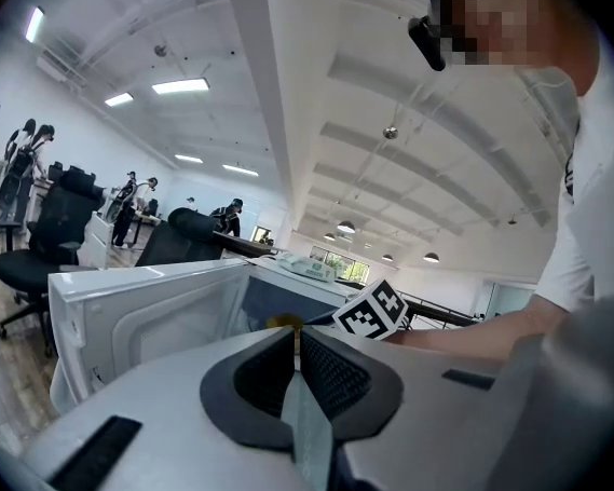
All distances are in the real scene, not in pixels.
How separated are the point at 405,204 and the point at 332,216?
8.511 ft

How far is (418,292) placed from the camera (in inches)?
233.12

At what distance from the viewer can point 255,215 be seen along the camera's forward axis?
528.3 centimetres

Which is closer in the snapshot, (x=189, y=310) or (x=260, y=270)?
(x=189, y=310)

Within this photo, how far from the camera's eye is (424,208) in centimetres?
461.7

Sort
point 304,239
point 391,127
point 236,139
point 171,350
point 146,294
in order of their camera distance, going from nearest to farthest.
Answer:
point 146,294
point 171,350
point 391,127
point 236,139
point 304,239

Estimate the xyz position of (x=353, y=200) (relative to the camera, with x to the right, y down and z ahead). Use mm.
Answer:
(1630, -1583, 5520)

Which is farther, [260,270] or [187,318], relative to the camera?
[260,270]

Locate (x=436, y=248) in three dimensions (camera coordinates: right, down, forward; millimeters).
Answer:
(5158, 125, 5621)

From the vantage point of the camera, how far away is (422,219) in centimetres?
497.3

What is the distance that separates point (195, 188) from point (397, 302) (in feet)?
21.660

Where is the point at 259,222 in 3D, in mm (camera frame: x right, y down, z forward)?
(-1587, -766, 5290)

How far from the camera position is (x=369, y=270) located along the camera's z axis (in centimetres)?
626.6

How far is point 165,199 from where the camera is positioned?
15.414 ft

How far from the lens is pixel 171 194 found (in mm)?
4744

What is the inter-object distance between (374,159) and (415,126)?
1.275 metres

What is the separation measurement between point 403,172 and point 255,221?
4.552 metres

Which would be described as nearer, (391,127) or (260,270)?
(260,270)

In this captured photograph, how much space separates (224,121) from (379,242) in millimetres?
6624

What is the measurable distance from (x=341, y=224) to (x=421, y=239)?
12.750ft

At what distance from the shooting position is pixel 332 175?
4.553 meters

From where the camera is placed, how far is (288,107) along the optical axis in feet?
3.986

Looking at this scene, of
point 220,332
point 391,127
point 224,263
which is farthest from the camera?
point 391,127
